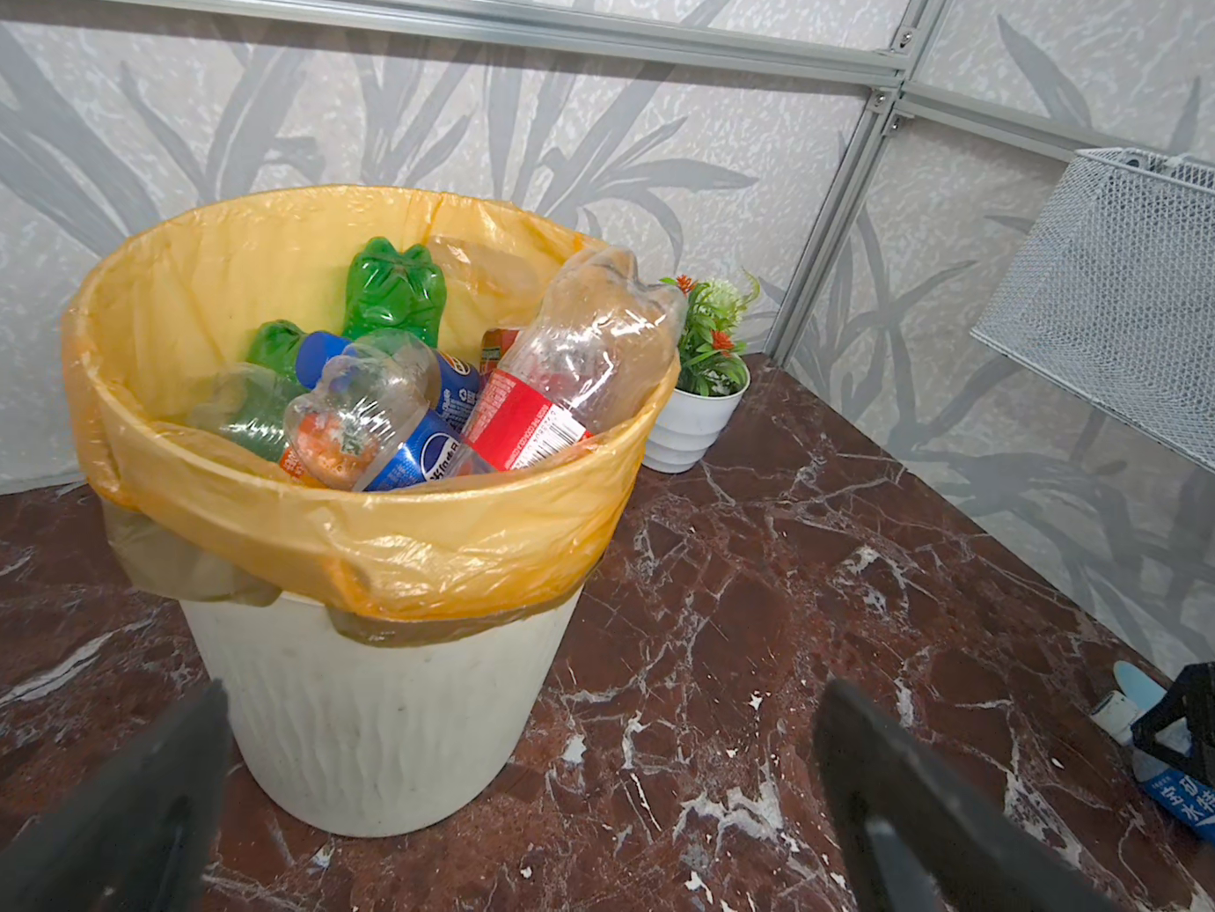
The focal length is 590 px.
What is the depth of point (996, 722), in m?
0.489
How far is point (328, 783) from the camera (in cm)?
31.4
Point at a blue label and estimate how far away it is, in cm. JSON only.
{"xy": [420, 462], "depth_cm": 26.3}
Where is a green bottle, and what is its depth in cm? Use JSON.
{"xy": [396, 283], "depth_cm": 36.5}
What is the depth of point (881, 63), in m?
0.702
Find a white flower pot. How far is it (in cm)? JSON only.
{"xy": [695, 418], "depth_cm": 60.1}
